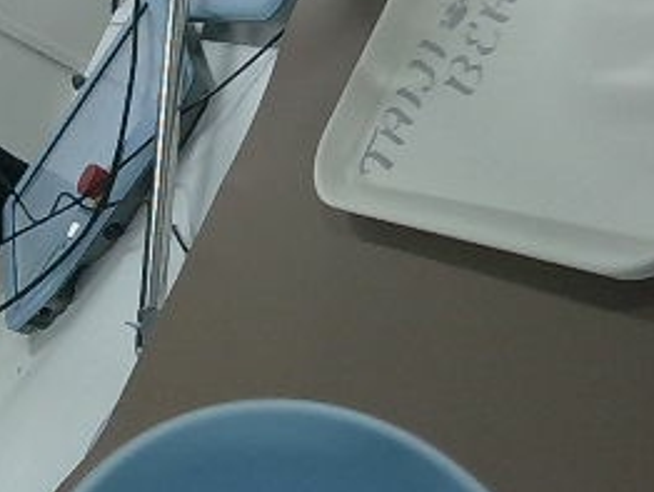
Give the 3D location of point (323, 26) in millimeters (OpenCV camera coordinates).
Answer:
(-2, -109, 574)

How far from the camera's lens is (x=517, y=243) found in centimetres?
38.6

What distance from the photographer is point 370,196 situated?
1.540 feet

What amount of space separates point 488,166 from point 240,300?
152mm

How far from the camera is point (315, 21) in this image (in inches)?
23.01

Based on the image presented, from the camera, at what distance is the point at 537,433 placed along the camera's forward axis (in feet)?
1.17

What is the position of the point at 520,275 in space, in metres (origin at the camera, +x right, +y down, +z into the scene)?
(0.063, 0.010, 0.392)

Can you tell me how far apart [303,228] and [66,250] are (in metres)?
0.49

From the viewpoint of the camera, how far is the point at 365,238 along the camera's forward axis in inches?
18.59

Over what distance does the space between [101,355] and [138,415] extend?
12.93 inches

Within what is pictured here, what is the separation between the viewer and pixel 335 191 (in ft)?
1.58

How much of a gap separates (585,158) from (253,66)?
0.52 m

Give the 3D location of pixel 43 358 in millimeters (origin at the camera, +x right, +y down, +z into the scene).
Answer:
(-242, 97, 976)

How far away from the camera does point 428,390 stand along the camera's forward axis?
0.40 m

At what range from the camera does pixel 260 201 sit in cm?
55.4

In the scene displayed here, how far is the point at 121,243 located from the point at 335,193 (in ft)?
1.62

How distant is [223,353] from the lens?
1.711 feet

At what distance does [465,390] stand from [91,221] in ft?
1.99
